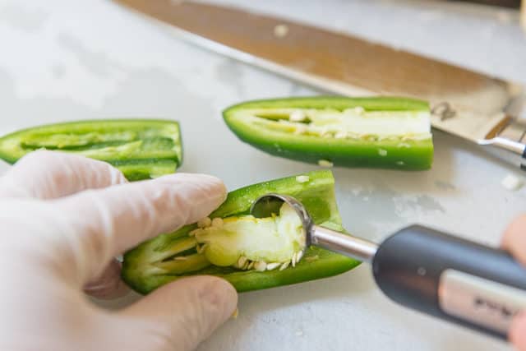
Q1. Grasp planning: width of the green jalapeno pepper @ (x=245, y=242)?
A1. It's about 3.3 cm across.

Q2. What is the depth value of the metal shaft of tool?
A2. 27.3 cm.

Q3. bigger one? the green jalapeno pepper @ (x=245, y=242) vs the metal shaft of tool
A3. The bigger one is the green jalapeno pepper.

Q4. Check the length of the metal scoop of melon baller.
A4. I'd guess 4.0 cm.

Q5. Looking at the picture, what's the actual width of the metal shaft of tool?
A5. 0.6 cm or so.

